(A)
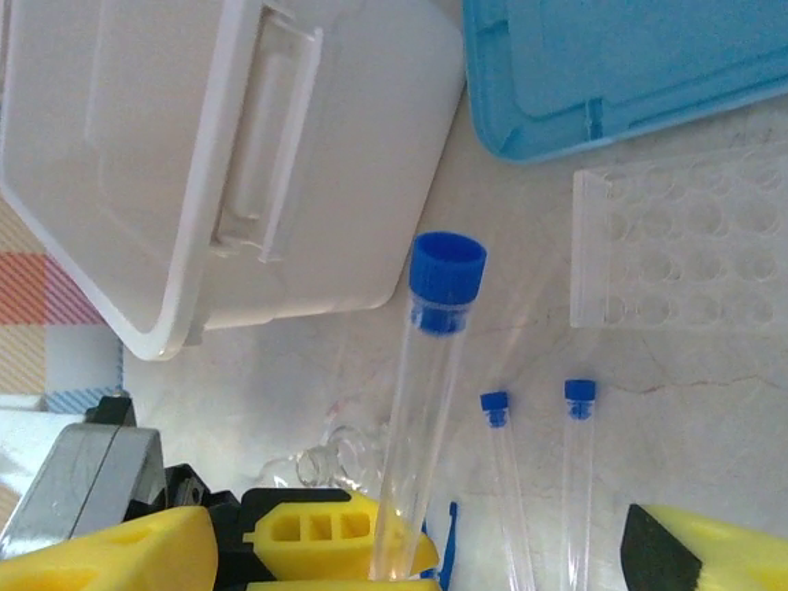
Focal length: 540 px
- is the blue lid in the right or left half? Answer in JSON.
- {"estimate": "right"}
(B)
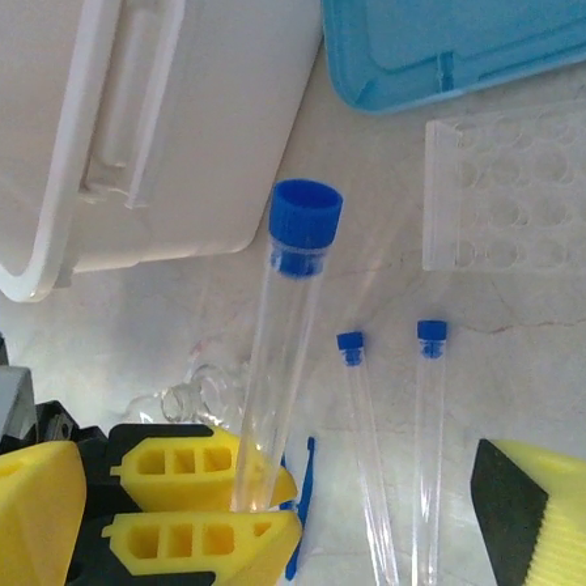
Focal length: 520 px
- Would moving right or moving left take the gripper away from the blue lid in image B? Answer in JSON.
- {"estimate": "left"}
